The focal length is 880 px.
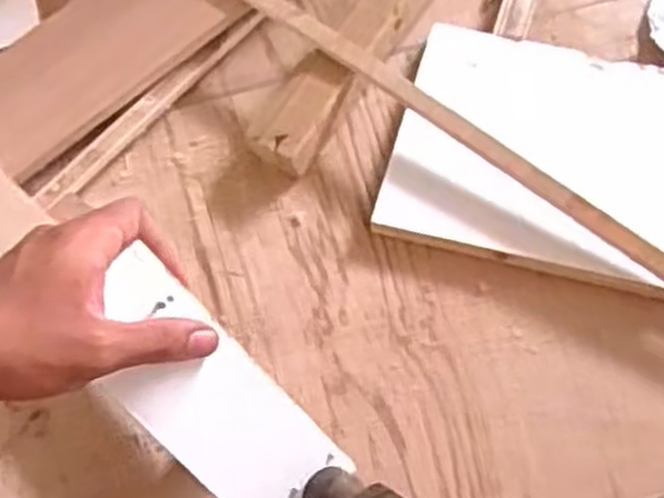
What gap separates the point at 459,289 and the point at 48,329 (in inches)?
13.69

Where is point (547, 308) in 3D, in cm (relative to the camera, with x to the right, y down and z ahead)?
(16.1, 4.4, 64.6)

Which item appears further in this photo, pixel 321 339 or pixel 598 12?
pixel 598 12

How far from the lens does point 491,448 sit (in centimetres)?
60.4

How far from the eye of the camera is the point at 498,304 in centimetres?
65.2

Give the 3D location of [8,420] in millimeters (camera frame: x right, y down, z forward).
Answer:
(-233, 124, 638)

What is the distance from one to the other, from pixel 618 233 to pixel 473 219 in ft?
0.355

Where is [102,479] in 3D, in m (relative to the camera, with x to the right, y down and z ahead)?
(-0.158, 0.160, 0.606)

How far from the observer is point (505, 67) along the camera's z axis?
2.421ft

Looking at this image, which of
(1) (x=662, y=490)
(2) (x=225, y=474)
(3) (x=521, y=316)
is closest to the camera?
(2) (x=225, y=474)

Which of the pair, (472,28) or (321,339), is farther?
(472,28)

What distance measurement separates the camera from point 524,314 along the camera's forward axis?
647mm

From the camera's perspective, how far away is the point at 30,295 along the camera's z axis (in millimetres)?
392

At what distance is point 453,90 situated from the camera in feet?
2.406

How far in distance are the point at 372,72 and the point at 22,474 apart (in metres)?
0.399

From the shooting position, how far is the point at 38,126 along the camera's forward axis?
728 millimetres

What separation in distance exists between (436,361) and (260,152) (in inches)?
8.59

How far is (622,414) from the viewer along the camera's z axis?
60.5 centimetres

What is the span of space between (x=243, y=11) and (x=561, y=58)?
269 mm

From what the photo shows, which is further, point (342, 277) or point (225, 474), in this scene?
point (342, 277)

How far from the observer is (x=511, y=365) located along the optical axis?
2.075 feet

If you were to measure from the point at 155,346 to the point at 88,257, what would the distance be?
1.98 inches

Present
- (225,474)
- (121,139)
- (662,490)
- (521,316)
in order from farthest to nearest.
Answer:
(121,139)
(521,316)
(662,490)
(225,474)
